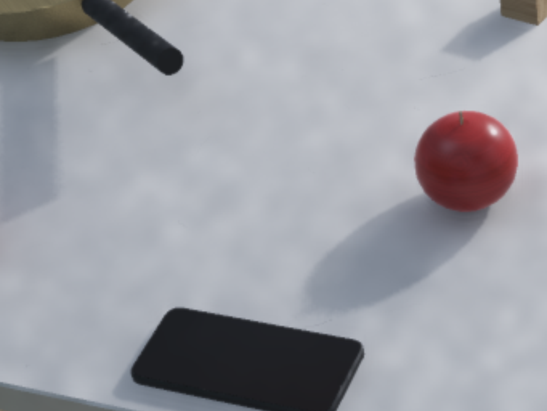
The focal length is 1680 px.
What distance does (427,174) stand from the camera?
1.159 m

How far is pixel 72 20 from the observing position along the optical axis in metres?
1.430

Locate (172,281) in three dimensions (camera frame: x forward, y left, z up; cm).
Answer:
(118.1, 7.1, -5.4)

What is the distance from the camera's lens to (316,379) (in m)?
1.074

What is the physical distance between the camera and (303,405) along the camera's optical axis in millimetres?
1058

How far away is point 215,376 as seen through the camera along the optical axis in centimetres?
109.0

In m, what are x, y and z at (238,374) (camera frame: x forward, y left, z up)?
(1.088, 0.023, -0.110)

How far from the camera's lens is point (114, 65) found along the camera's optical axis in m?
1.401

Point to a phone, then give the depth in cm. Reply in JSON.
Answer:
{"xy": [249, 363], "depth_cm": 109.5}

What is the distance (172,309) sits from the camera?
1.147 meters

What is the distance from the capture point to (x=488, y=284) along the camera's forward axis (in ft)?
3.701
